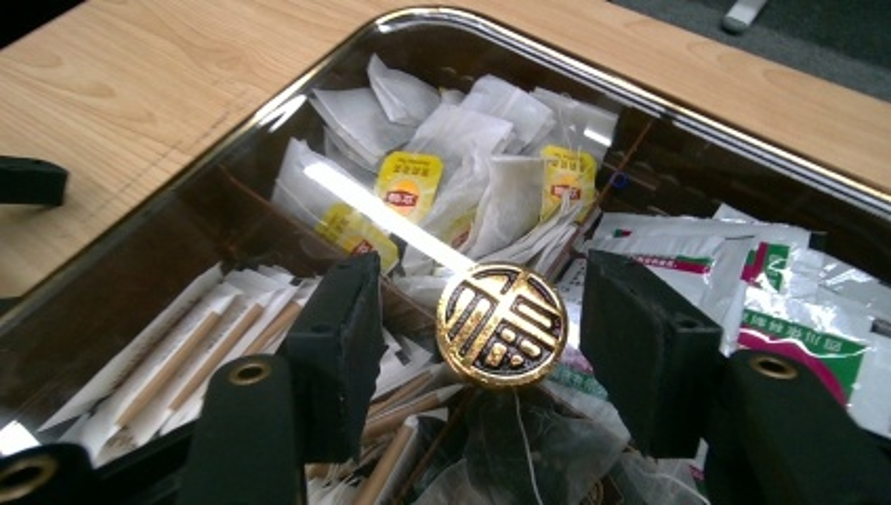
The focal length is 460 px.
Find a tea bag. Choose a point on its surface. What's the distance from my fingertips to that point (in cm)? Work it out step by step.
Where the fingertips would meet: pixel (480, 279), depth ≈ 11.2 cm
Tea bag: pixel (406, 95), depth ≈ 20.8 cm
Ahead = object depth - fingertip depth = 20.8 - 11.2 = 9.6 cm
Right of the fingertips ≈ -2.6 cm
Down from the fingertips ≈ -7.8 cm
Distance = √(ahead² + right² + down²) = √(9.6² + (-2.6)² + (-7.8)²) = 12.6 cm
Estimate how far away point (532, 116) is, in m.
0.194
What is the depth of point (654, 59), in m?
0.285
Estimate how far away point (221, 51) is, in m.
0.286
